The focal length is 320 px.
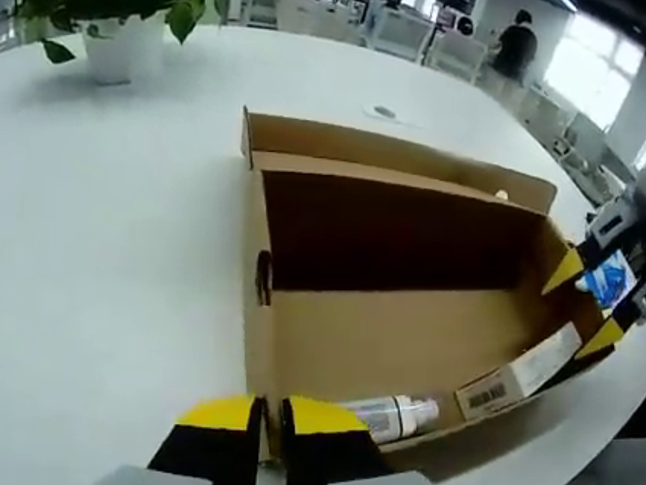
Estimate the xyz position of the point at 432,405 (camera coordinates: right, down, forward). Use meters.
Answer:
(0.076, 0.105, 0.183)

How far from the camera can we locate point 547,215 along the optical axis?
272 mm

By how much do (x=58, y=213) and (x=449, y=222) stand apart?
0.344 metres

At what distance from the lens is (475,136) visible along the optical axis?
0.629 meters

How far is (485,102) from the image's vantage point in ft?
3.117

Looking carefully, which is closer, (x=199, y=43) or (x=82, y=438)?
(x=82, y=438)

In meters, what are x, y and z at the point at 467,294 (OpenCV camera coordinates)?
(0.143, 0.049, 0.290)

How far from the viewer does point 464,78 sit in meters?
2.765

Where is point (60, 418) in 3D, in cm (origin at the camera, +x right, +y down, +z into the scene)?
(-15.8, 11.2, 12.5)

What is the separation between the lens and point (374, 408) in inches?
6.59

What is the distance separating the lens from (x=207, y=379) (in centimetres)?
18.0

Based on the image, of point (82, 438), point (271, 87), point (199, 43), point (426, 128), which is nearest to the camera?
point (82, 438)

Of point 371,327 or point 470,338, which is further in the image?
point 470,338

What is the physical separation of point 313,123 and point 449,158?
189 millimetres

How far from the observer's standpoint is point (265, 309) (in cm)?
12.2

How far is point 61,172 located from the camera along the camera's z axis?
256mm

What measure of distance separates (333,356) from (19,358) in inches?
8.91

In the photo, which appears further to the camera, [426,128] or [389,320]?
[426,128]

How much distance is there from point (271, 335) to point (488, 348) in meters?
0.229

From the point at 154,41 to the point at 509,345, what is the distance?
65.0 cm

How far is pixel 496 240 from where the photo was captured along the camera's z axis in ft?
0.900

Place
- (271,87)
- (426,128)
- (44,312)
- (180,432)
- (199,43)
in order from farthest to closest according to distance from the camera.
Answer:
(199,43) > (426,128) > (271,87) > (44,312) > (180,432)

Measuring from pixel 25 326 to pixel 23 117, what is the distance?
1.279 ft
